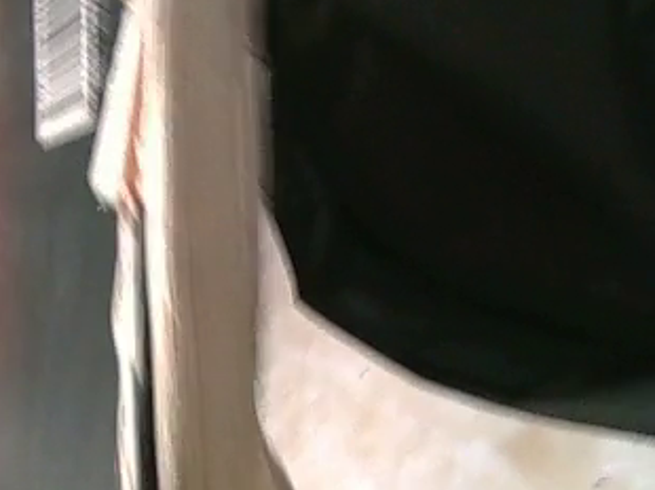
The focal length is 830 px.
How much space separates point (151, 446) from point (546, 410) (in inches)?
4.86

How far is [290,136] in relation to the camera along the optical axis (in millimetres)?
325

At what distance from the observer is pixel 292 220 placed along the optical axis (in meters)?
0.310

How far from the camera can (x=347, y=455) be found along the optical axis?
40.8 cm

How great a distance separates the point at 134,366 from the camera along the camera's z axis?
113 mm

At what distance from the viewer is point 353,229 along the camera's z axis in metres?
0.299

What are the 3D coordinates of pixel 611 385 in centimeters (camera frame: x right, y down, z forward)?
(6.5, 3.2, 19.7)

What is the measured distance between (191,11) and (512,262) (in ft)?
0.529

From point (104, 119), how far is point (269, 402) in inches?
14.32

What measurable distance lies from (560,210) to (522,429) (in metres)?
0.120

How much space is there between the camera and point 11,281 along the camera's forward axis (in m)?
0.154

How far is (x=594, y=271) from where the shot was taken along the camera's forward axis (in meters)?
0.225

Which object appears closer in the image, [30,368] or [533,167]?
[30,368]

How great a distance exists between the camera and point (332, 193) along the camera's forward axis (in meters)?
0.308

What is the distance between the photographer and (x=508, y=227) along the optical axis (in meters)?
0.255

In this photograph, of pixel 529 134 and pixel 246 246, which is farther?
pixel 529 134

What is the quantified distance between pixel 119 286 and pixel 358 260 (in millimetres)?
175

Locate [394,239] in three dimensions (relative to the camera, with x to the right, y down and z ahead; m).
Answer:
(0.022, -0.002, 0.289)

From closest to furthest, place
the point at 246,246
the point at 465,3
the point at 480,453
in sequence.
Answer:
1. the point at 246,246
2. the point at 465,3
3. the point at 480,453

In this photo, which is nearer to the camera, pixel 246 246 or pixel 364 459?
pixel 246 246

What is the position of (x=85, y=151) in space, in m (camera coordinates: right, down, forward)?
(-0.039, -0.015, 0.131)

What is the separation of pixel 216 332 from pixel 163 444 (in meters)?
0.016

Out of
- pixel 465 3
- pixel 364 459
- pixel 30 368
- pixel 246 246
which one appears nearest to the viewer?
pixel 246 246
